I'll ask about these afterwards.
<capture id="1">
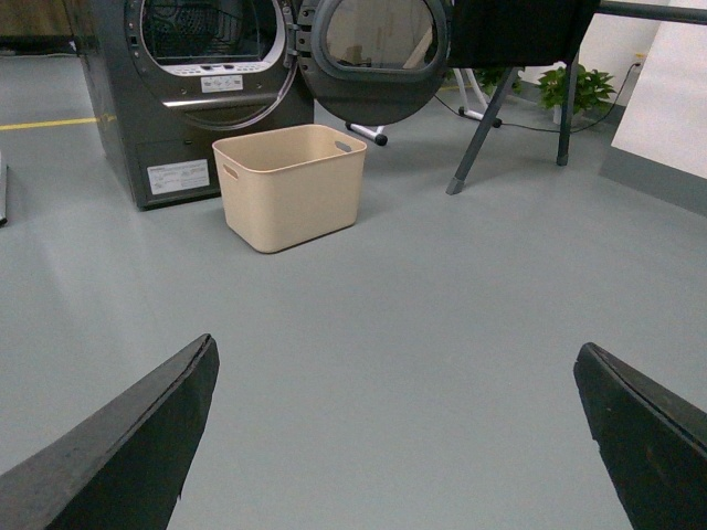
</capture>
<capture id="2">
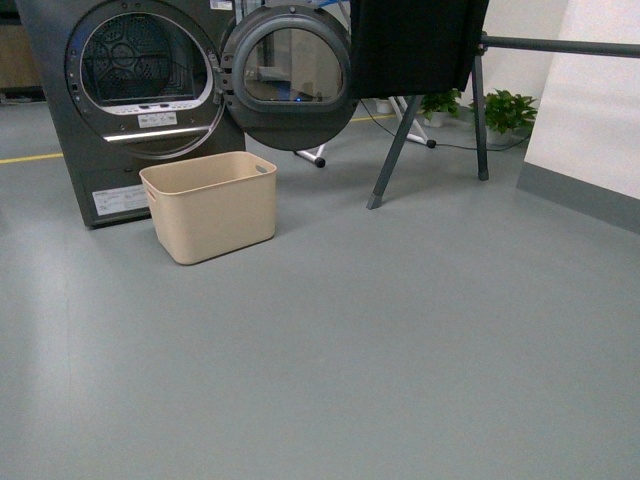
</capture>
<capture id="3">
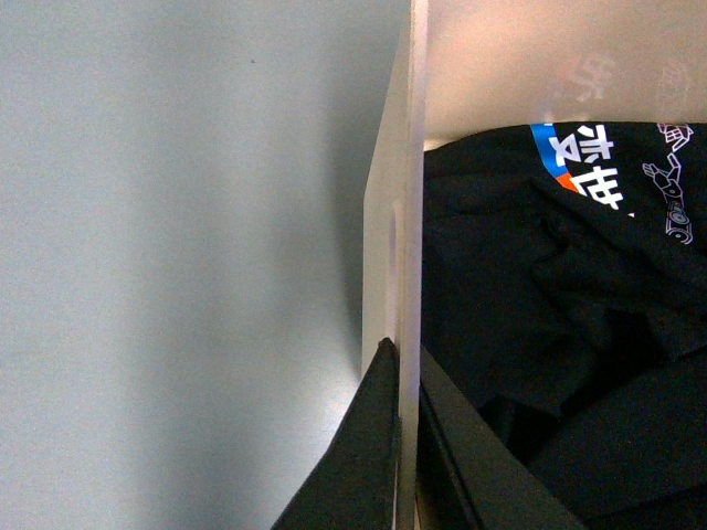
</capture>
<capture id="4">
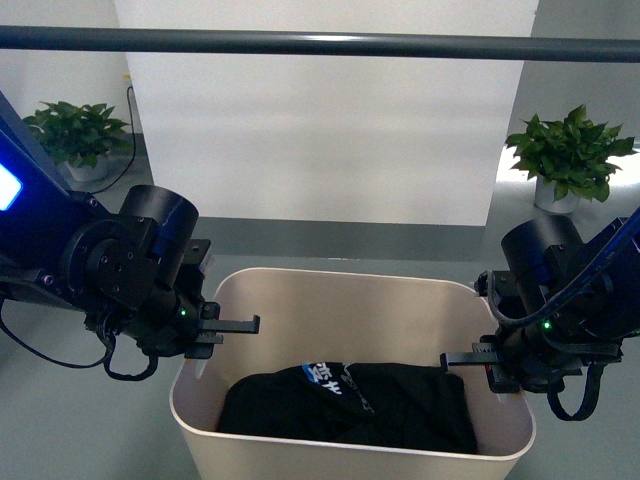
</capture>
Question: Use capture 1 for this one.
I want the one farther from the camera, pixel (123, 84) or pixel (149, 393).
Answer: Pixel (123, 84) is more distant.

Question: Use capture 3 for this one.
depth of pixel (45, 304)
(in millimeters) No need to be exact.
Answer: I'd estimate 368 mm.

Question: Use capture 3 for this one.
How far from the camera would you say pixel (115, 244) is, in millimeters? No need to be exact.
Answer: About 373 mm.

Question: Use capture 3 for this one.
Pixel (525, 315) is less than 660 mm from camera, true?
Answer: Yes.

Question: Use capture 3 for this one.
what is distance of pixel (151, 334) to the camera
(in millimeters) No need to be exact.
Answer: I'd say 368 mm.

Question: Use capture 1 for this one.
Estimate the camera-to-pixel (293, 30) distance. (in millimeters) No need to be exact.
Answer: 1289 mm or so.

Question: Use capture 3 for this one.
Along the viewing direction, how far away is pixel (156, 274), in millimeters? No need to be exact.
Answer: Somewhere near 372 mm.

